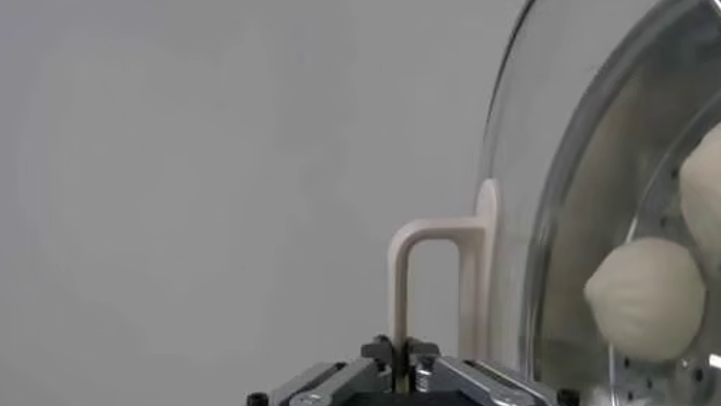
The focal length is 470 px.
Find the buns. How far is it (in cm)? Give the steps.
Location: (646, 298)
Edges: (625, 244), (672, 357)
Apparent size = sqrt((672 - 625)^2 + (357 - 244)^2) = 122 px
Physical size: about 7.1 cm
Distance from the camera = focal length * physical size / apparent size = 470 * 7.1 / 122 = 27.4 cm
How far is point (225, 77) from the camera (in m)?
0.552
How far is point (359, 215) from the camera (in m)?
0.554
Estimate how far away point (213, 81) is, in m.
0.554
